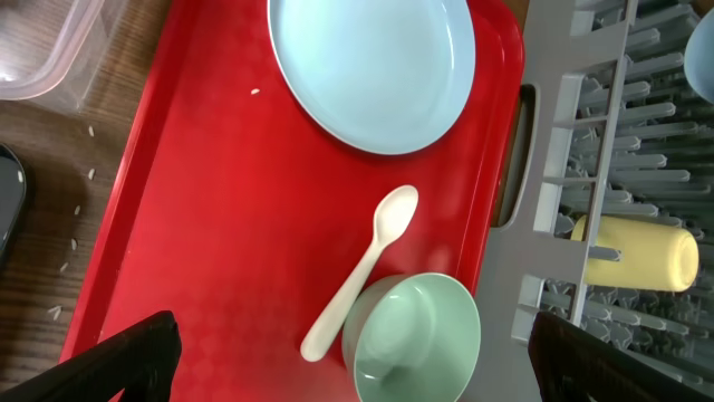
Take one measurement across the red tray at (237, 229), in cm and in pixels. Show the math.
True size ≈ 29.8 cm
Edges: (125, 154), (487, 233)
Size in pixels = √((487 − 125)² + (233 − 154)²) = 371 px
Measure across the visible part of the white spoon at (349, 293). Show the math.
True size ≈ 15.8 cm
Edges: (312, 360), (410, 185)
Size in pixels = √((410 − 312)² + (360 − 185)²) = 201 px
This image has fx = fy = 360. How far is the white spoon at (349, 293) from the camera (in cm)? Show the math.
Distance from the camera = focal length × true size / size in pixels = 360 × 15.8 / 201 = 28.3 cm
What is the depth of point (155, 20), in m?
0.227
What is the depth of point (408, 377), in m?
0.314
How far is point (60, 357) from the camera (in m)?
0.197
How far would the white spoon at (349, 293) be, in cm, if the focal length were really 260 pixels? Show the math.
Distance from the camera = focal length × true size / size in pixels = 260 × 15.8 / 201 = 20.4 cm
